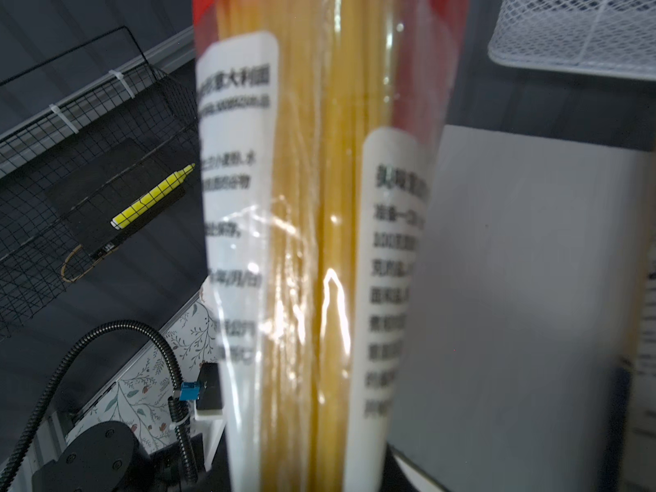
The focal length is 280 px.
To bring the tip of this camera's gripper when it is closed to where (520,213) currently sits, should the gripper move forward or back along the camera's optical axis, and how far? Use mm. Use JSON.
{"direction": "forward", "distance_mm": 65}

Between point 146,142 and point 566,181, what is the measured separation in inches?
20.34

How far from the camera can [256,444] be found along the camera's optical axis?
0.054 meters

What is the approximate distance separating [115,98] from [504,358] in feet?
1.684

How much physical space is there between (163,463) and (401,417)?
0.926ft

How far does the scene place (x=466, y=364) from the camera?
4.83 inches

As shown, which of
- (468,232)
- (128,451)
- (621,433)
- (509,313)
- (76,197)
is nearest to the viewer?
(621,433)

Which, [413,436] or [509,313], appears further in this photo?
[509,313]

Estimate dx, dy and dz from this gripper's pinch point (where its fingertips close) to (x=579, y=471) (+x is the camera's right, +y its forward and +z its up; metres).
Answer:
(0.091, 0.005, -0.022)

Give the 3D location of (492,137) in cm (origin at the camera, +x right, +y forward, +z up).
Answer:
(11.3, 19.9, 7.0)

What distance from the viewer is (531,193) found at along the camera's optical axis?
0.167m

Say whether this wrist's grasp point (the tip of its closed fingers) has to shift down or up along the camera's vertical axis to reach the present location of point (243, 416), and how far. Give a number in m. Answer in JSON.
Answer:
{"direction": "up", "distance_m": 0.017}

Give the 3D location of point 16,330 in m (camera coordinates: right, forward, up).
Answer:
(-0.498, 0.404, -0.127)

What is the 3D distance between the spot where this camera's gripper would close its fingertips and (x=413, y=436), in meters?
0.049

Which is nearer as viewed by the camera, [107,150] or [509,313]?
[509,313]

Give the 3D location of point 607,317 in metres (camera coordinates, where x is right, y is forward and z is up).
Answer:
(0.115, 0.125, -0.028)

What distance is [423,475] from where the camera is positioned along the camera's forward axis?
4.17 inches

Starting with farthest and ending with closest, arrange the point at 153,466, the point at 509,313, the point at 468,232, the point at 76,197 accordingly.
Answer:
the point at 76,197, the point at 153,466, the point at 468,232, the point at 509,313

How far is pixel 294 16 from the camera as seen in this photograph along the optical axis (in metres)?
0.049

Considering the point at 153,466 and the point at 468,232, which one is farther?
the point at 153,466

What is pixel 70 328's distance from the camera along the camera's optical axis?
46.7 cm

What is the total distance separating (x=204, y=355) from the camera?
515 mm

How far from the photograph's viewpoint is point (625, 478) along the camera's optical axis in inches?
3.85

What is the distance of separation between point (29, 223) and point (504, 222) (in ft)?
1.816

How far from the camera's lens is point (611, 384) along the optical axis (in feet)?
0.368

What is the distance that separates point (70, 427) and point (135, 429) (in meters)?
0.149

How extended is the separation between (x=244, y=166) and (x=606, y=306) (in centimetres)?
15.9
